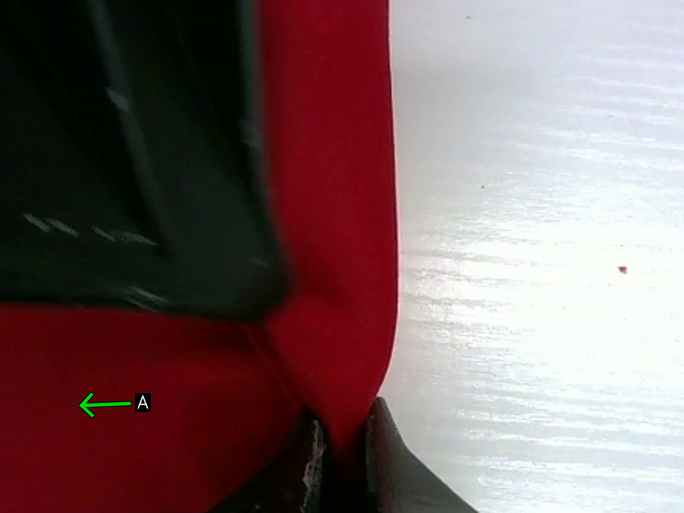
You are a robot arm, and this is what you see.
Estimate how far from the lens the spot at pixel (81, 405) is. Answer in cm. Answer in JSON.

{"value_cm": 15.4}

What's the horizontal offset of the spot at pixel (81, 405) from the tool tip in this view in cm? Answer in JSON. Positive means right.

{"right_cm": -6.7}

